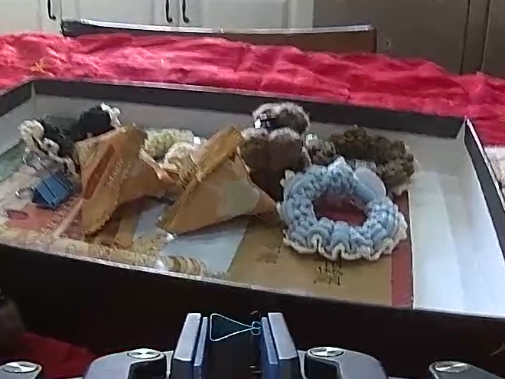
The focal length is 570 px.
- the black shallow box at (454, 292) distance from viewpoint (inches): 9.3
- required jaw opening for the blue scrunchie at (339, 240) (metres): 0.059
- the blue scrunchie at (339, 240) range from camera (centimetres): 25.8
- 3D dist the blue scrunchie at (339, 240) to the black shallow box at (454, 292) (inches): 2.3
